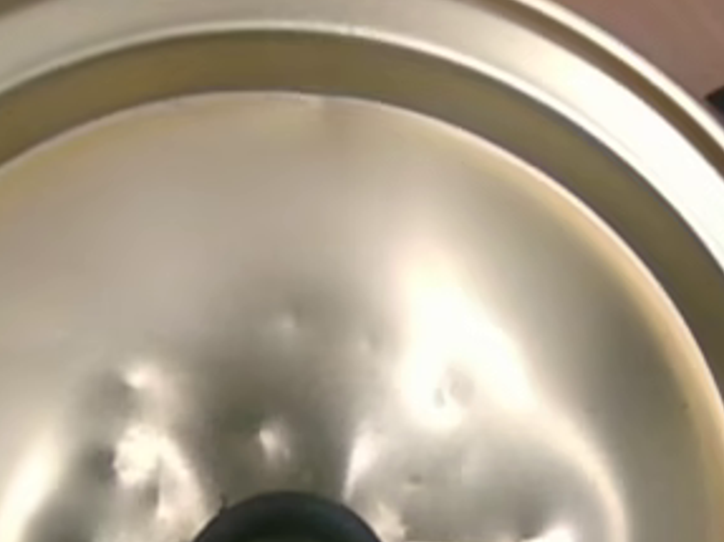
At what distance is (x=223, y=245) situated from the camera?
16.6cm

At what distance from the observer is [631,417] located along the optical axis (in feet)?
0.536

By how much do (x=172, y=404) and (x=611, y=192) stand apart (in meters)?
0.082

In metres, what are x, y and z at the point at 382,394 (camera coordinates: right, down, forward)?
(0.003, 0.021, 0.163)

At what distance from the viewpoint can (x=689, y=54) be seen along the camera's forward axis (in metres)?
0.295

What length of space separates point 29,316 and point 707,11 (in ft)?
0.738

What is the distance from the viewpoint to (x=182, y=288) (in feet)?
0.541

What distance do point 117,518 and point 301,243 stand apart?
54 millimetres

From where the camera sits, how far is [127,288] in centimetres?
16.4

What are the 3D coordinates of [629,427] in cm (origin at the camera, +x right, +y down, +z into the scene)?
(4.5, 2.7, 16.3)

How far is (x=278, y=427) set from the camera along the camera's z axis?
0.162 meters

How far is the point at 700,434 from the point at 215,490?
0.082 m

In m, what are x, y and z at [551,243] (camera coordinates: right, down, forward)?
(0.032, -0.005, 0.168)

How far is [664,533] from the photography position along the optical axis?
160 mm

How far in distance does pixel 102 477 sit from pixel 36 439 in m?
0.012

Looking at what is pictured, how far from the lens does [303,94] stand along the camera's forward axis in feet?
0.561

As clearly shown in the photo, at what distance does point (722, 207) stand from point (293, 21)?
7.7 centimetres

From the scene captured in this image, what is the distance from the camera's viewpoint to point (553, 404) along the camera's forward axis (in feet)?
0.536
